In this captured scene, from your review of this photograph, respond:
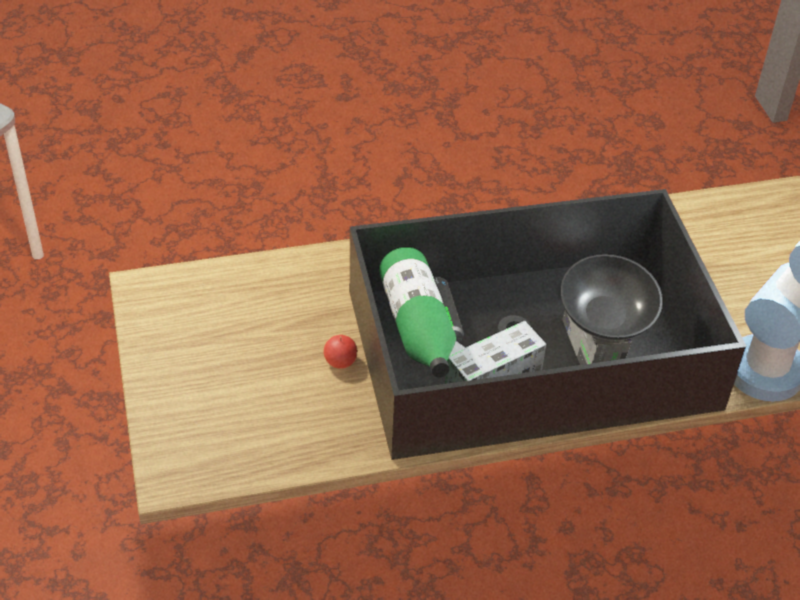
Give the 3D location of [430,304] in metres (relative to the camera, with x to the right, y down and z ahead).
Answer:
(0.052, 0.008, 2.275)

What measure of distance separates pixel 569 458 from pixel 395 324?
2.586 feet

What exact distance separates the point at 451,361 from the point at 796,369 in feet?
2.06

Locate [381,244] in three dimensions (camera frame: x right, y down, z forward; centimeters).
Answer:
(-3.4, -10.1, 243.9)

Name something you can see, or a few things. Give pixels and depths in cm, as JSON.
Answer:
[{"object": "bowl", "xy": [610, 297], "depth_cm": 237.8}]

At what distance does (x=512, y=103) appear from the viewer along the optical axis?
13.039 feet

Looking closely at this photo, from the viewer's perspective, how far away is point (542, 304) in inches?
99.00

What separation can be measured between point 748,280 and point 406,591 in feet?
3.13

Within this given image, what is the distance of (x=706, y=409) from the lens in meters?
2.34

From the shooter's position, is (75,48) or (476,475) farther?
(75,48)

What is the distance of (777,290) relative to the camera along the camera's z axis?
224.3cm

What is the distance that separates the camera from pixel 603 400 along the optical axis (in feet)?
7.41

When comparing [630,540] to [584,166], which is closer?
[630,540]

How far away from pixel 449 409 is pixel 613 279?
417mm

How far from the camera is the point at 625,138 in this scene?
3877 millimetres

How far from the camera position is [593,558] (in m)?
2.88

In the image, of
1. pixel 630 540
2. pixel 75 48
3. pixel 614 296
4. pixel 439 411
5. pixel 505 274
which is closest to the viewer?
pixel 439 411

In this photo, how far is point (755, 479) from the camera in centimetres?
304.4
